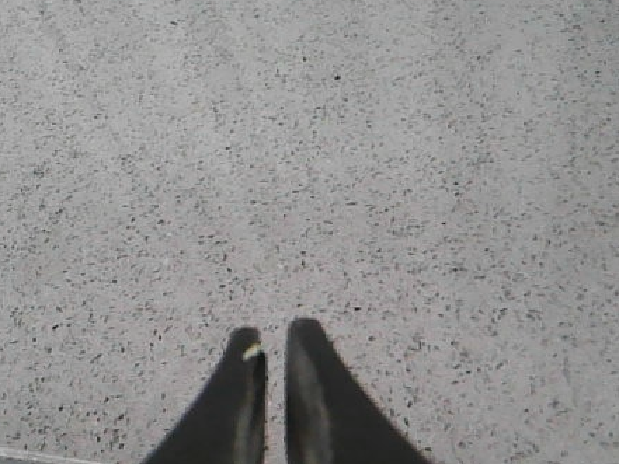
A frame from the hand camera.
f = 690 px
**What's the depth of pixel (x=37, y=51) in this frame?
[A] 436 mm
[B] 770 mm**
[A] 436 mm

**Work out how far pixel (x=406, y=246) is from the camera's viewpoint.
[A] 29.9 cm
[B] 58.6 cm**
[A] 29.9 cm

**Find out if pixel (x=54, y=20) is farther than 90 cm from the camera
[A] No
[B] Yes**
[A] No

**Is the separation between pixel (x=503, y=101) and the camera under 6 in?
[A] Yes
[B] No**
[B] No

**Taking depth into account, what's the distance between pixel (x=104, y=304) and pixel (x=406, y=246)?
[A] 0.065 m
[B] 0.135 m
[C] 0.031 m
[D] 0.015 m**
[B] 0.135 m

